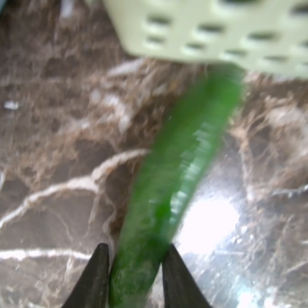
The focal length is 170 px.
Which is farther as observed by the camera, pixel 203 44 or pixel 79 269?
pixel 79 269

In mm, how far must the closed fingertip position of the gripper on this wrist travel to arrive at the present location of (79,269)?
44

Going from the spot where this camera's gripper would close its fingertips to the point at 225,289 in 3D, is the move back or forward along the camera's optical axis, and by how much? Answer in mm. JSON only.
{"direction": "forward", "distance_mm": 21}

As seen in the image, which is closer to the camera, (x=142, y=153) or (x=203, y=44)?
(x=203, y=44)

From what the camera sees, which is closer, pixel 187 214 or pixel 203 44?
pixel 203 44

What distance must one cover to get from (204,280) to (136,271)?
59mm

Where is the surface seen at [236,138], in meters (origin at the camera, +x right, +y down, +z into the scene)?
(0.043, -0.008, 0.097)

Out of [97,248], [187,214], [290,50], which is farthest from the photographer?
[187,214]

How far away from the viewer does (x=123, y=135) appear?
92 mm

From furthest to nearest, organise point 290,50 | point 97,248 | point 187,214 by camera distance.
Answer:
point 187,214 → point 97,248 → point 290,50

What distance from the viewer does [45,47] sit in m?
0.081

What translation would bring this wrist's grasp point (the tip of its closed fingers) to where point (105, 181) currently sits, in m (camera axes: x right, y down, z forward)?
(-0.017, -0.036, 0.003)

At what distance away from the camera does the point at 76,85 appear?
0.085 m

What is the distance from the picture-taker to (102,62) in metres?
0.084

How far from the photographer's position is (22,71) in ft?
0.269

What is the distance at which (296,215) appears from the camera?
4.24 inches

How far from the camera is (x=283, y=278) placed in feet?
0.379

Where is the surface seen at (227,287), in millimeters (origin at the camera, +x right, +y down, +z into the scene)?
(45, 79, 115)

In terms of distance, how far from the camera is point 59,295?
109 millimetres

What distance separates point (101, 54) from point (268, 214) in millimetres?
123

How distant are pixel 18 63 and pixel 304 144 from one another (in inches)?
6.06

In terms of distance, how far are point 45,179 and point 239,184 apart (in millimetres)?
110

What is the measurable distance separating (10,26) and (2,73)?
2.2 cm

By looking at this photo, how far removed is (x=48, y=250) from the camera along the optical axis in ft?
0.335

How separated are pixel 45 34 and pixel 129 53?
4.3cm

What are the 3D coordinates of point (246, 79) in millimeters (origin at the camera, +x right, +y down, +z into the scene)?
(45, -35, 91)

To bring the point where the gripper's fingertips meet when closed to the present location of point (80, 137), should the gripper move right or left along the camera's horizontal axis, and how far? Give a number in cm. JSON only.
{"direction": "left", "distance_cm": 2.9}
